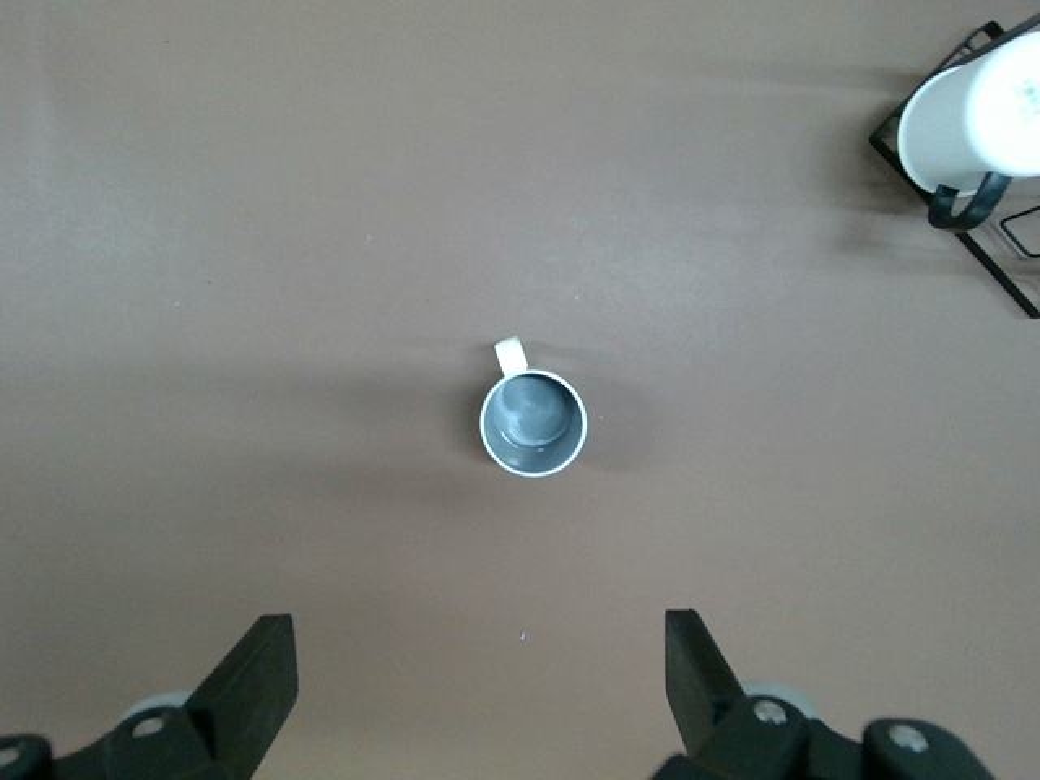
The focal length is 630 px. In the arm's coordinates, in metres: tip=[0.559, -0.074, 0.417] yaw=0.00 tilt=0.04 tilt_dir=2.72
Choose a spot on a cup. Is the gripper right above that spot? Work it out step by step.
Cup: pixel (532, 413)
Going straight down, the gripper lands at: (522, 412)
Error right in the image ≈ 0.009 m
Error up in the image ≈ -0.001 m
Image right, in the arm's axes = (cos(yaw), sin(yaw)) = (cos(0.00), sin(0.00)) = (1.000, 0.000)
Image up, in the arm's axes = (-sin(yaw), cos(yaw)) = (0.000, 1.000)
Move = error right * image right + error up * image up = 0.009 * (1.000, 0.000) + (-0.001) * (0.000, 1.000) = (0.009, -0.001) m
Goal = tip + move = (0.559, -0.074) + (0.009, -0.001) = (0.568, -0.075) m
Length of the move = sqrt(0.009^2 + (-0.001)^2) = 0.009 m
Lined up (within 0.02 m)? 0.009 < 0.02, so yes
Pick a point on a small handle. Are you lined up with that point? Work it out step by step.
Small handle: pixel (511, 350)
Going straight down, the gripper lands at: (522, 412)
Error right in the image ≈ -0.010 m
Error up in the image ≈ 0.056 m
Image right, in the arm's axes = (cos(yaw), sin(yaw)) = (cos(0.00), sin(0.00)) = (1.000, 0.000)
Image up, in the arm's axes = (-sin(yaw), cos(yaw)) = (0.000, 1.000)
Move = error right * image right + error up * image up = -0.010 * (1.000, 0.000) + 0.056 * (0.000, 1.000) = (-0.010, 0.056) m
Goal = tip + move = (0.559, -0.074) + (-0.010, 0.056) = (0.549, -0.018) m
Length of the move = sqrt((-0.010)^2 + 0.056^2) = 0.057 m
Lined up (within 0.02 m)? 0.057 >= 0.02, so no
